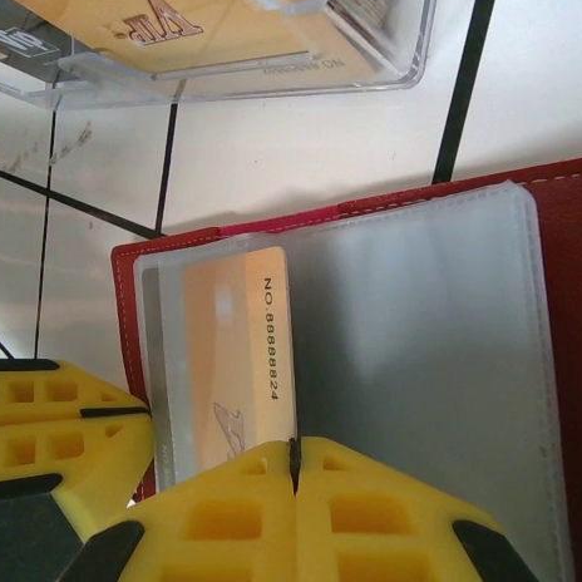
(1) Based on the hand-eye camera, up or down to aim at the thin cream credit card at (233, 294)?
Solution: Up
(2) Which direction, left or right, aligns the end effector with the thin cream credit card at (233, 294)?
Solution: Left
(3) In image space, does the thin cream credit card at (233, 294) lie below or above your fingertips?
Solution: Above
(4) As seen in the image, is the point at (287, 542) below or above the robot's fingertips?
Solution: Below
